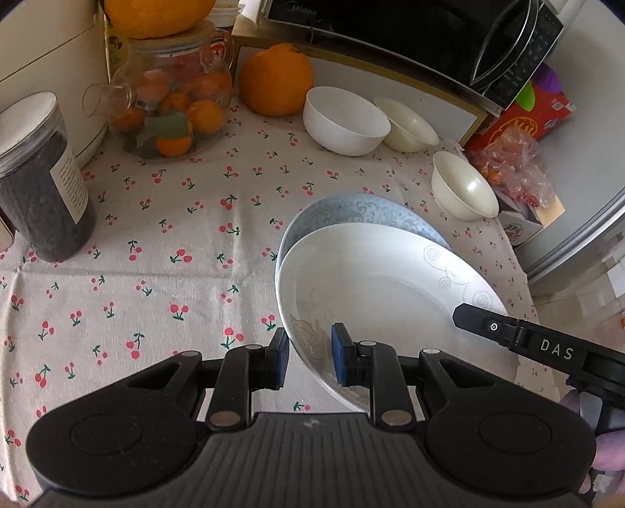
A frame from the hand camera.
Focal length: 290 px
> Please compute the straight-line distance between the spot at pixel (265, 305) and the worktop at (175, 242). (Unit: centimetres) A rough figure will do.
My estimate is 9cm.
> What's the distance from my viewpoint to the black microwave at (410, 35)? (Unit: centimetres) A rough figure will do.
Maybe 28cm.
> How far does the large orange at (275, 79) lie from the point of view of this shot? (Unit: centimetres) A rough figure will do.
About 28cm.
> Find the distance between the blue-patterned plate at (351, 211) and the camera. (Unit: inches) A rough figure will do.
The camera is 10in from the blue-patterned plate at (351, 211).
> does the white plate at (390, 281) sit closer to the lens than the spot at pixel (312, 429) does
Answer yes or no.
no
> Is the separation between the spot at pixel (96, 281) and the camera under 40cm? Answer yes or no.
yes
